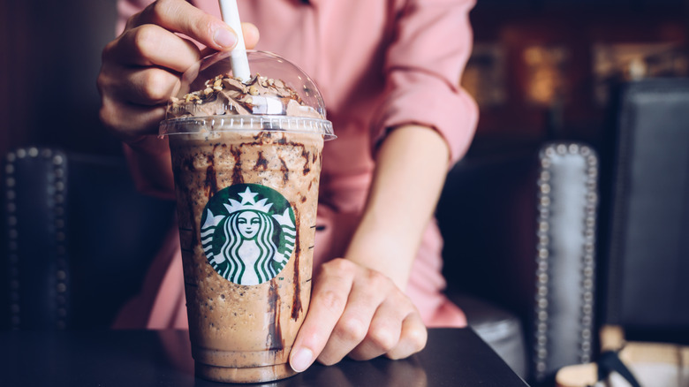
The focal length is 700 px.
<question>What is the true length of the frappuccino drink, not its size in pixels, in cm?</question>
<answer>18.8cm.</answer>
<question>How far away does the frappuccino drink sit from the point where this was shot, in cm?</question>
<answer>38.8cm.</answer>
